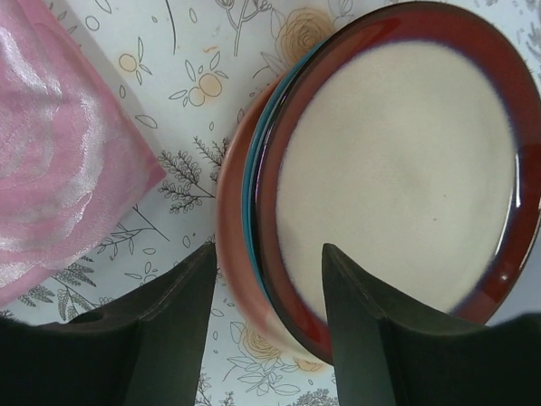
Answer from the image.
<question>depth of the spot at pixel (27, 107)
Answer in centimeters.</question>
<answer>~14.0 centimeters</answer>
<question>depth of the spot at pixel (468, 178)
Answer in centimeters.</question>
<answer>~21.8 centimeters</answer>
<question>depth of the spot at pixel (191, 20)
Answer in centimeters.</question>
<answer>~18.4 centimeters</answer>
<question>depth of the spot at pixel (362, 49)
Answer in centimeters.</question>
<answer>~17.1 centimeters</answer>
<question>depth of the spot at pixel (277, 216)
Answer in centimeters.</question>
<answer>~17.3 centimeters</answer>
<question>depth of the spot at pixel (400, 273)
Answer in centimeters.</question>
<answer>~21.1 centimeters</answer>
